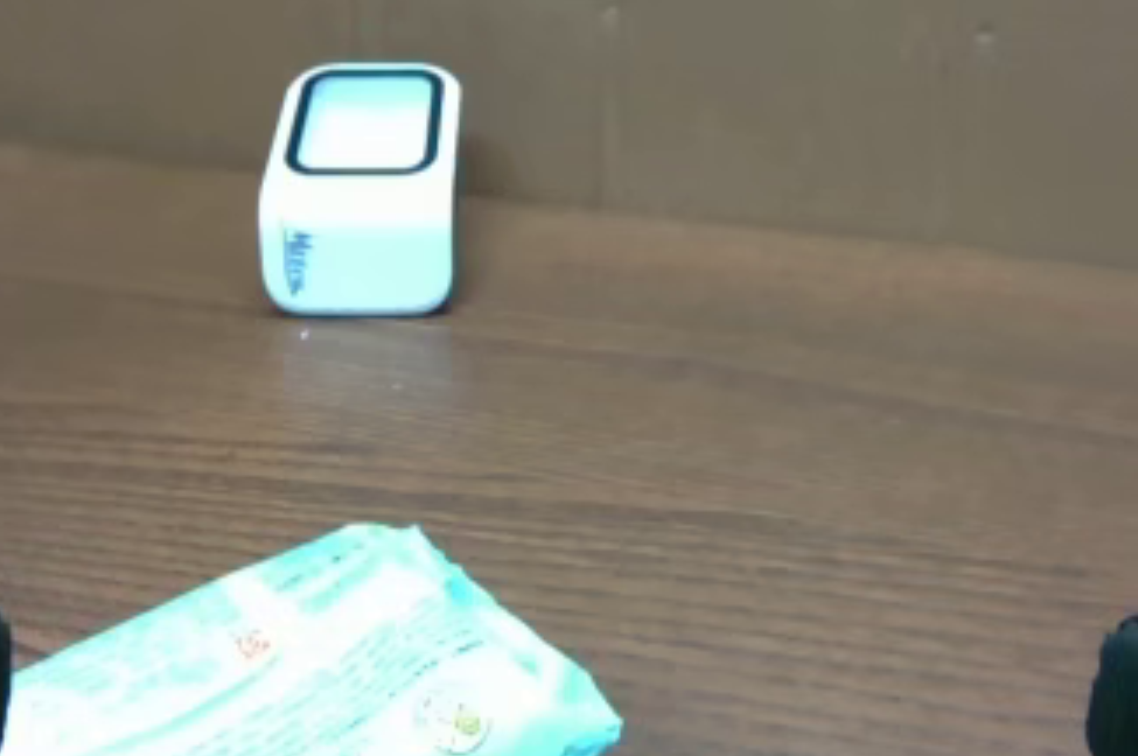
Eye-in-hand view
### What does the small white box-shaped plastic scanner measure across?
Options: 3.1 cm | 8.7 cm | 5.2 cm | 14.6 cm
8.7 cm

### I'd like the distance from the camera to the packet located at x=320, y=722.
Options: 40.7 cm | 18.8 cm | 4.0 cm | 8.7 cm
18.8 cm

